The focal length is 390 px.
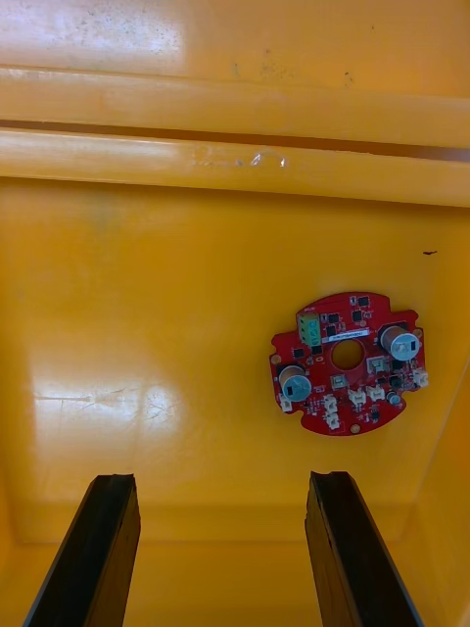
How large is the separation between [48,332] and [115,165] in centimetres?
13.2

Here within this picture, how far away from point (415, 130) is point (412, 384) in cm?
15.6

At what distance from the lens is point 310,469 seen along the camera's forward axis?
0.898ft

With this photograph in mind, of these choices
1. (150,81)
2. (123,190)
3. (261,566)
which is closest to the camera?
(150,81)

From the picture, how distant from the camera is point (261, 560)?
292 mm

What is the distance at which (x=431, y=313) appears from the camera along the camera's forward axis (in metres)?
0.23

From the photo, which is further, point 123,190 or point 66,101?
point 123,190

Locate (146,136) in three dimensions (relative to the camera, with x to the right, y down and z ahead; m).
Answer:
(-0.026, -0.055, 0.125)

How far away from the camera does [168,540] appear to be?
295 mm

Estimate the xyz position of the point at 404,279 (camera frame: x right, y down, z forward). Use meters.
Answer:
(0.102, -0.014, 0.219)

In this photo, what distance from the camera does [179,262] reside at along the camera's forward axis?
0.21 m

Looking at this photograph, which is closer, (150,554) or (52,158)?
(52,158)

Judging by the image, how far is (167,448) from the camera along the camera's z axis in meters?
0.26

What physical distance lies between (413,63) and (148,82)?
13.3 centimetres

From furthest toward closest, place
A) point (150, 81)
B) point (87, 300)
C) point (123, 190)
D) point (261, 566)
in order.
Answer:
1. point (261, 566)
2. point (87, 300)
3. point (123, 190)
4. point (150, 81)

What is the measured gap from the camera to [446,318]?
0.23 meters

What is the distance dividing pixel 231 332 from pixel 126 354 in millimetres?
64

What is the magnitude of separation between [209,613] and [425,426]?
0.20 metres

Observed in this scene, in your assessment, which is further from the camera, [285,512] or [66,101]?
[285,512]

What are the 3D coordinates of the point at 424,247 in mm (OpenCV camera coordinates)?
(110, -31, 212)

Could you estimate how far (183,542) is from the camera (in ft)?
0.97

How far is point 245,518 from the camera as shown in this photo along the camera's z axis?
290mm

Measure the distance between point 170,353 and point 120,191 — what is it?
0.10 metres
